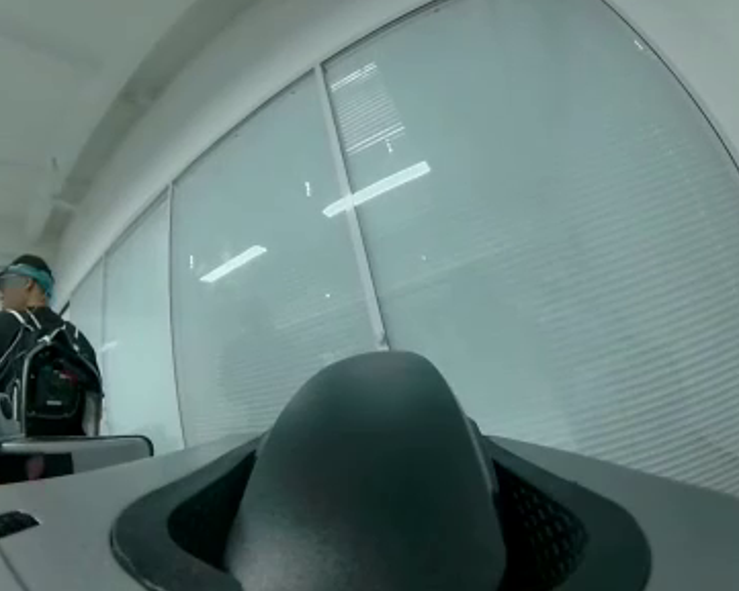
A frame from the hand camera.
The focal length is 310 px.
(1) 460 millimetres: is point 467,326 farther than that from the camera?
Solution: Yep
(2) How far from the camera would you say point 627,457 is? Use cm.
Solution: Estimated at 53 centimetres.
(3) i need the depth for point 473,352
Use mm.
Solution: About 727 millimetres from the camera.
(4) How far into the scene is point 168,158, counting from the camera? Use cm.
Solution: The camera is 156 centimetres from point 168,158.
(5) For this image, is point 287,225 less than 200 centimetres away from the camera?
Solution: Yep
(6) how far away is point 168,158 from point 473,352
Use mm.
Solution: That's roughly 1928 millimetres.
